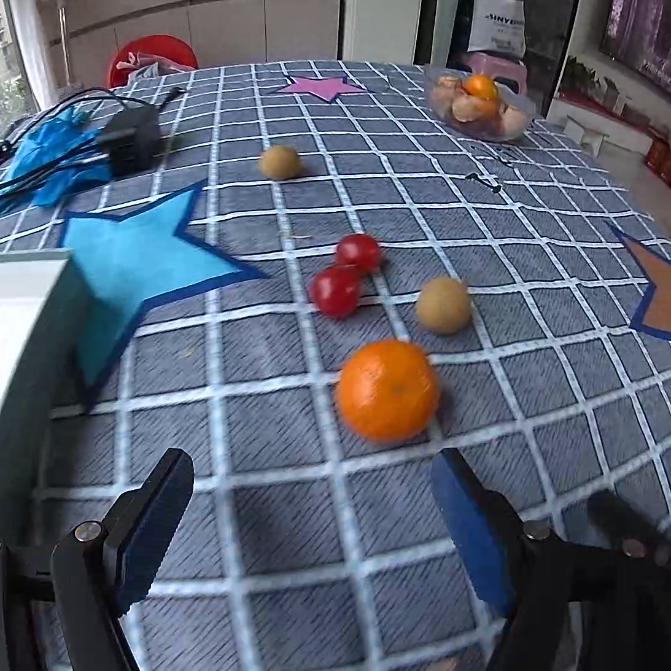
The longer of the orange at (387, 395) and the tan fruit at (444, 301) in real life is the orange.
Relative to the red tomato at (336, 287), the tan fruit at (444, 301) is, in the camera's directions, 0.047 metres to the right, 0.006 metres down and 0.008 metres back.
Considering only the image's vertical axis, the way the orange at (387, 395) lies from the red tomato at (336, 287) is down.
